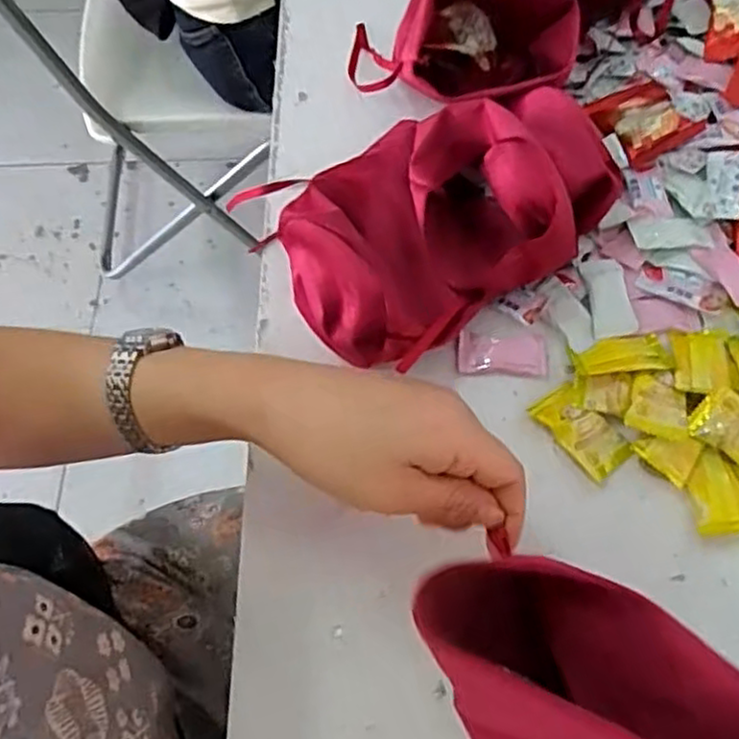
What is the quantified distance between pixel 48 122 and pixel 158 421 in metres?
1.541

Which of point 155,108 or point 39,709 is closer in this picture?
point 39,709

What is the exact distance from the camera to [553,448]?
1.303 feet

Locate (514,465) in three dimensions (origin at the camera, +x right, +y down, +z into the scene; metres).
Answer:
(0.063, 0.041, 0.299)

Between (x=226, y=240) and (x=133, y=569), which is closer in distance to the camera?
(x=133, y=569)

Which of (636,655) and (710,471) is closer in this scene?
(636,655)

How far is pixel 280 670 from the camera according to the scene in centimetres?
36.8

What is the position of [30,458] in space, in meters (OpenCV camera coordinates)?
(-0.175, 0.045, 0.377)

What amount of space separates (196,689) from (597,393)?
31.1 cm

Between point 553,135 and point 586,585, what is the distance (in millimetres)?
267

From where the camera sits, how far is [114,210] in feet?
4.865

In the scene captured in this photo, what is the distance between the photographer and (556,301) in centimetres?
43.4

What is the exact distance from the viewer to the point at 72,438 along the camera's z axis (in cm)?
36.4

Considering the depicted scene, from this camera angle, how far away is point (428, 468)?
292 mm

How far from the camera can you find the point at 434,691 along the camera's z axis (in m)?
0.355

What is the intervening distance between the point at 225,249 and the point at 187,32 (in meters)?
0.601

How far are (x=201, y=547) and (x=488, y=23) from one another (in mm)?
463

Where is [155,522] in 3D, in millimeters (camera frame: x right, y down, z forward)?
(-183, 132, 626)

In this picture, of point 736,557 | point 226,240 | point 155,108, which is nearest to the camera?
point 736,557

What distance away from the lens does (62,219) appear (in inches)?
58.33

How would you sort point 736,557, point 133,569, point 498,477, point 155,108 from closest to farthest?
1. point 498,477
2. point 736,557
3. point 133,569
4. point 155,108

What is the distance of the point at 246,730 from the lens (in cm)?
35.9

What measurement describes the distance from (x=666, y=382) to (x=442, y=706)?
0.213m
